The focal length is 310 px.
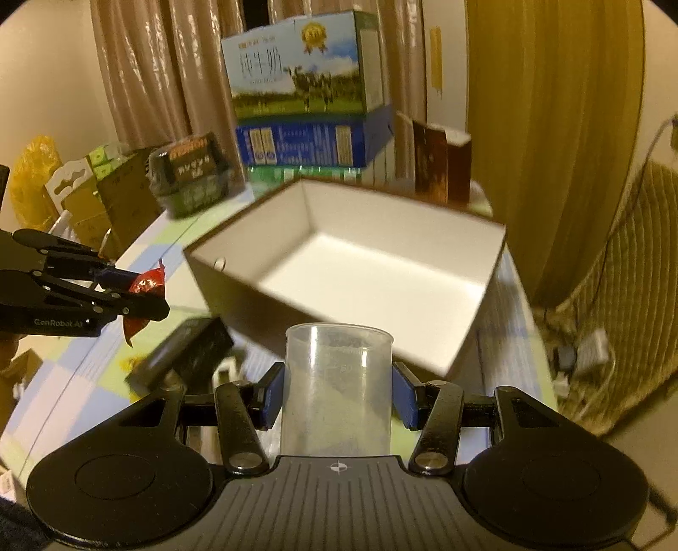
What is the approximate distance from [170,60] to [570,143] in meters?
1.63

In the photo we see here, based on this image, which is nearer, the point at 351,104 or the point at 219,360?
the point at 219,360

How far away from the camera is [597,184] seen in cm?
55.7

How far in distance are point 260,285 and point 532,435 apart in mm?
471

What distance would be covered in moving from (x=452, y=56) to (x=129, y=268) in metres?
0.88

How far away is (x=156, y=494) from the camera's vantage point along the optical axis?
4.2 cm

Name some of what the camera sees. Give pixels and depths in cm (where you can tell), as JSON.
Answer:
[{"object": "black box", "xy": [187, 356], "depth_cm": 29.9}, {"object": "red packet", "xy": [143, 284]}, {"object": "clear plastic cup", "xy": [336, 393]}]

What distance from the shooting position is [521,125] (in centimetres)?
51.8

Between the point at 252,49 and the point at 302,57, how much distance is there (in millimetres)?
103

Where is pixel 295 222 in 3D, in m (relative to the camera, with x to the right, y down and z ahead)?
(-0.070, -0.121, 0.526)

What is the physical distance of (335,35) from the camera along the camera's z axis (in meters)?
0.38

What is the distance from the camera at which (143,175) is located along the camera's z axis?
1.31m

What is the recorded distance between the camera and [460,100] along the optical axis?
56.0 centimetres

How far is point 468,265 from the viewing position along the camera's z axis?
43.1cm

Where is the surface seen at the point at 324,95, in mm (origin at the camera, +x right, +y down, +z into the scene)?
(-21, -336, 462)

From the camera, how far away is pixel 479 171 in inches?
24.84

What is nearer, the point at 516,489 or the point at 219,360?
the point at 516,489
